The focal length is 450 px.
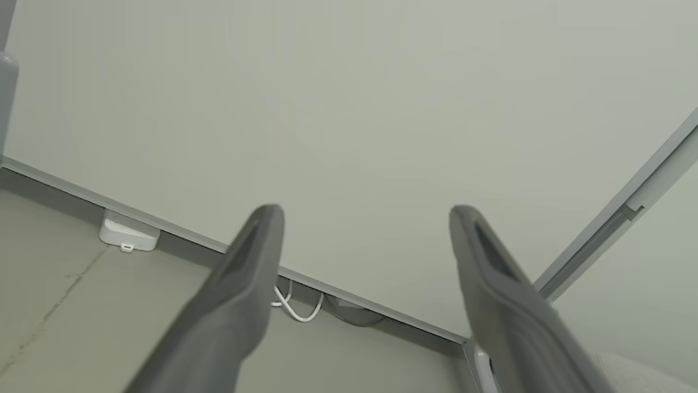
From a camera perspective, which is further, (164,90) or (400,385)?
(400,385)

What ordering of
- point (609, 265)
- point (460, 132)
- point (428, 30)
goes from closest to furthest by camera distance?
point (428, 30)
point (460, 132)
point (609, 265)

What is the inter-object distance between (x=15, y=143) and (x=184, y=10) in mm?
355

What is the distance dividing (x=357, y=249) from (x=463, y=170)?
24.1 centimetres

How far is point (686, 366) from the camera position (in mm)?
997

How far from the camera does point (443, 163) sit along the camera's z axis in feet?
2.428

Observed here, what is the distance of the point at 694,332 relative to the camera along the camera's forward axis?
942 mm

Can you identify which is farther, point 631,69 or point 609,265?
point 609,265

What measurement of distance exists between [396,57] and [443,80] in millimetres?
81

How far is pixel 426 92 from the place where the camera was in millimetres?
680

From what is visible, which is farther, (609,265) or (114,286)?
(609,265)

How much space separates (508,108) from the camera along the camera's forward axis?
691mm

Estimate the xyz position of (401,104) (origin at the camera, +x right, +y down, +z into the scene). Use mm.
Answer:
(83, -143, 690)

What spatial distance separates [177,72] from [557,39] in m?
0.564

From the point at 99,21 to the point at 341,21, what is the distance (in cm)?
33.6

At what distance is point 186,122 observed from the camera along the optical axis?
2.314ft

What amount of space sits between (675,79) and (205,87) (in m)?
0.735

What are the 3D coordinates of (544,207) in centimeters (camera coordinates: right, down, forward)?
(35.4, 1.9, 78.4)

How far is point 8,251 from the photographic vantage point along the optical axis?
696 millimetres

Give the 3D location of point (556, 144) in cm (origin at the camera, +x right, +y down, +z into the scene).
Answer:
(34.9, -8.6, 72.2)

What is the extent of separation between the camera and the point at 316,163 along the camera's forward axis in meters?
0.740

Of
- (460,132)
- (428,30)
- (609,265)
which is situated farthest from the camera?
(609,265)

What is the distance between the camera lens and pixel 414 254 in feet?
2.739
